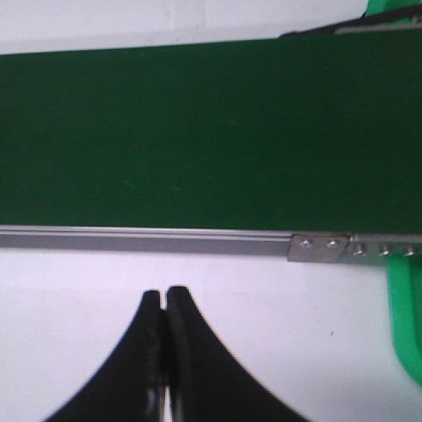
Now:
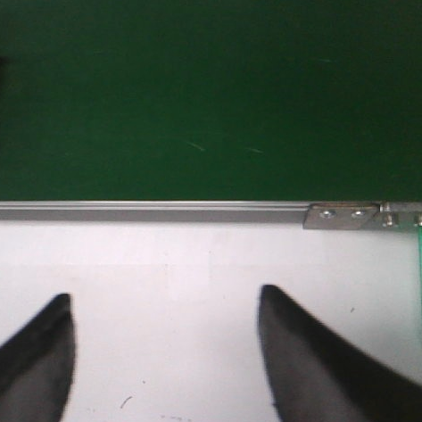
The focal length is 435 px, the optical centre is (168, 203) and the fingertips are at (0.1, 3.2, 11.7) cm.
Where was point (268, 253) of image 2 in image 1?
[256, 282]
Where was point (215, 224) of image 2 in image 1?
[208, 255]
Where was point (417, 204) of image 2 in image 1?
[381, 235]
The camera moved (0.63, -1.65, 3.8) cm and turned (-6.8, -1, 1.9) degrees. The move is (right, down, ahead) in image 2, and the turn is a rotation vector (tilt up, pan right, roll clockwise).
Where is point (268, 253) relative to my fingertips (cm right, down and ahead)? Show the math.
In image 1: (256, 282)
Lens distortion: small
With the camera's turn undone = (256, 282) rotated by (6.8, 1, -1.9) degrees = (264, 227)
Shift in y = 227 - 253 = -26 px
Pixels from centre = 227 - 203 = 24 px
Depth = (focal length * move down - pixels from centre * move ahead) / shift = (435 * (-1.65) - 24 * 3.8) / (-26) = (-717.75 - 91.2) / (-26) = -808.95 / (-26) = 31.1 cm
Right of the camera = (x - centre x) * depth / focal length = (268 - 168) * 31.1 / 435 = 7.1 cm
Down from the camera = (y - centre y) * depth / focal length = (253 - 203) * 31.1 / 435 = 3.6 cm
From the fingertips = (right, down, depth) - fingertips = (7.1, 3.6, 31.1) - (0.1, 3.2, 11.7) = (7.0, 0.4, 19.4) cm
Between the fingers? no
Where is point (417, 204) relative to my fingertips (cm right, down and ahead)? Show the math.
In image 1: (381, 235)
Lens distortion: small
With the camera's turn undone = (381, 235) rotated by (6.8, 1, -1.9) degrees = (390, 176)
Shift in y = 176 - 204 = -28 px
Pixels from centre = 176 - 203 = -27 px
Depth = (focal length * move down - pixels from centre * move ahead) / shift = (435 * (-1.65) - (-27) * 3.8) / (-28) = (-717.75 - (-102.6)) / (-28) = -615.15 / (-28) = 22.0 cm
Right of the camera = (x - centre x) * depth / focal length = (417 - 168) * 22.0 / 435 = 12.6 cm
Down from the camera = (y - centre y) * depth / focal length = (204 - 203) * 22.0 / 435 = 0.1 cm
From the fingertips = (right, down, depth) - fingertips = (12.6, 0.1, 22.0) - (0.1, 3.2, 11.7) = (12.5, -3.1, 10.3) cm
Between the fingers? no
